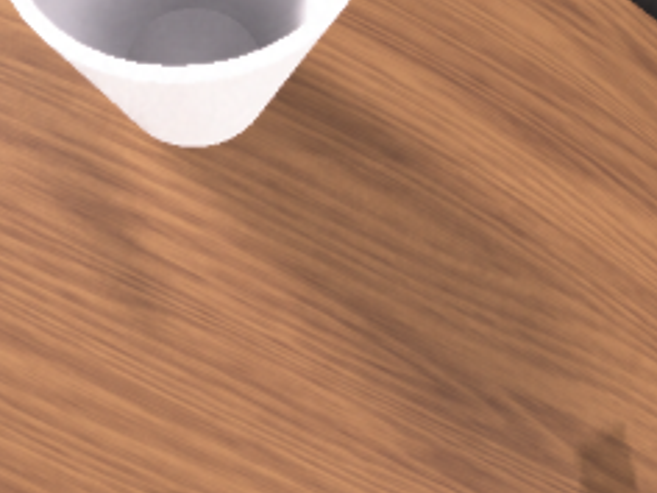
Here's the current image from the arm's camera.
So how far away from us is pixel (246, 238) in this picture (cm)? Around 19.0cm
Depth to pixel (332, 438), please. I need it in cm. Around 19.0cm
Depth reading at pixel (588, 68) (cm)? Around 22.1cm
